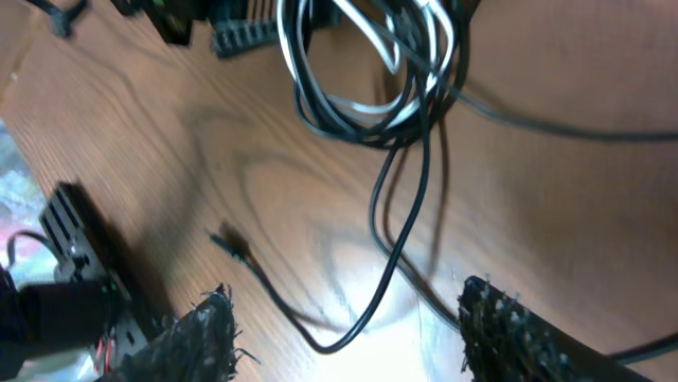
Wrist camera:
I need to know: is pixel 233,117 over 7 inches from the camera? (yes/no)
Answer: Yes
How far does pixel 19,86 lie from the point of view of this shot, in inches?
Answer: In this image, the depth of pixel 19,86 is roughly 24 inches.
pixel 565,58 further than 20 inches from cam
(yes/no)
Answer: No
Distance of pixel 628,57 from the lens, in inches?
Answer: Looking through the camera, pixel 628,57 is about 7 inches away.
